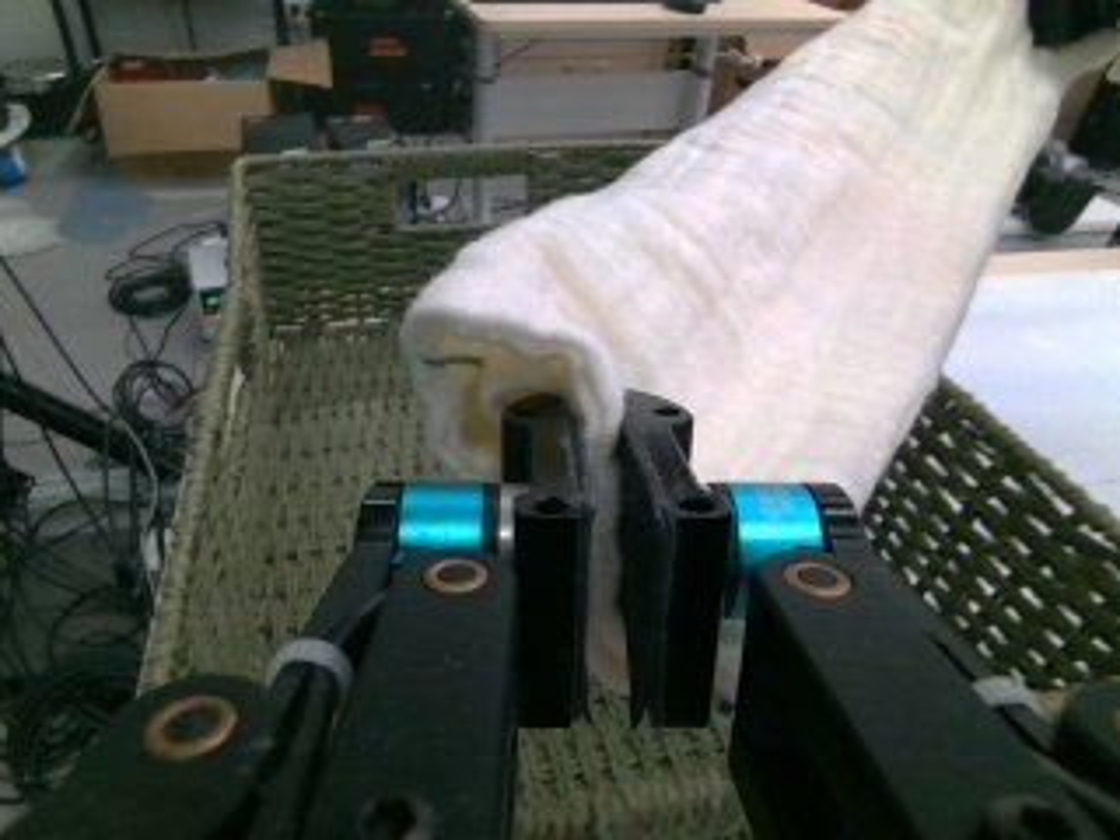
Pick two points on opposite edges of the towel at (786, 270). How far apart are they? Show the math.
True size ≈ 8.8 cm
Opposite edges: (682, 136), (908, 426)
Size in the image = √((908 − 682)² + (426 − 136)²) = 368 px
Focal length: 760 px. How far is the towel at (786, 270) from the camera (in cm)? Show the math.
Distance = focal length × true size / size in the image = 760 × 8.8 / 368 = 18.2 cm
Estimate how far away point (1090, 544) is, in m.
0.22
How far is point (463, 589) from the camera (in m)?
0.07
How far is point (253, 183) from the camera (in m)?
0.42
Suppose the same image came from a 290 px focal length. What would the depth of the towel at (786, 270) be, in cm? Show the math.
Distance = focal length × true size / size in the image = 290 × 8.8 / 368 = 6.9 cm
